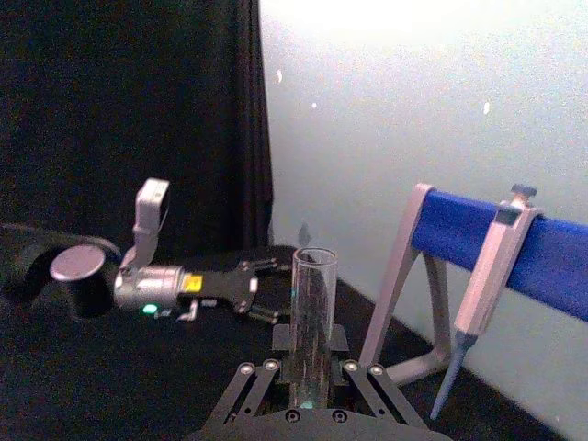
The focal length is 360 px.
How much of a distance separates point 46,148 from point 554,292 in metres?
1.028

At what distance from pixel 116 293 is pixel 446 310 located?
1.418 ft

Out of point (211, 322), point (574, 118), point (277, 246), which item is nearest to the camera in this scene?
point (574, 118)

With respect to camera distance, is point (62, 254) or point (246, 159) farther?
point (246, 159)

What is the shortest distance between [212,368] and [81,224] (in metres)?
0.653

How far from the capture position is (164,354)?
1.799ft

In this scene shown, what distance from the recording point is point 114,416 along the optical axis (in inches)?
17.07

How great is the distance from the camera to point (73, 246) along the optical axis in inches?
18.19

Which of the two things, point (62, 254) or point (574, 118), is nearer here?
point (574, 118)

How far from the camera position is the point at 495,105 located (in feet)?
1.437

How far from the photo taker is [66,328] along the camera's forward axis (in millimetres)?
614

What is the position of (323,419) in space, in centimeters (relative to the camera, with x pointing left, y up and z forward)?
(-0.9, -5.5, 9.9)

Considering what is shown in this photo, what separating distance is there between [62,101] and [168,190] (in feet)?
2.237

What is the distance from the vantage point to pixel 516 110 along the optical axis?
0.415 meters

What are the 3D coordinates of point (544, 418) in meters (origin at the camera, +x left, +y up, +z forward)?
(-0.303, -0.237, 0.430)

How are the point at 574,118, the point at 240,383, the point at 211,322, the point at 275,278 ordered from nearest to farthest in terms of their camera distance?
the point at 240,383
the point at 574,118
the point at 211,322
the point at 275,278

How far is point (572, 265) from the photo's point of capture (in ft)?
0.910

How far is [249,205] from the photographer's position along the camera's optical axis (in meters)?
1.096

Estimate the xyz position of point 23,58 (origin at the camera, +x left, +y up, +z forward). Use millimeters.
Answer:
(609, 369, 815)

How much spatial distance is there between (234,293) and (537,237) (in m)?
0.330

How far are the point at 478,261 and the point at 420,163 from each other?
28.0cm

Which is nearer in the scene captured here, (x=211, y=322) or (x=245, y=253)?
(x=211, y=322)

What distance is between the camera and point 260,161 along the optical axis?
1074mm
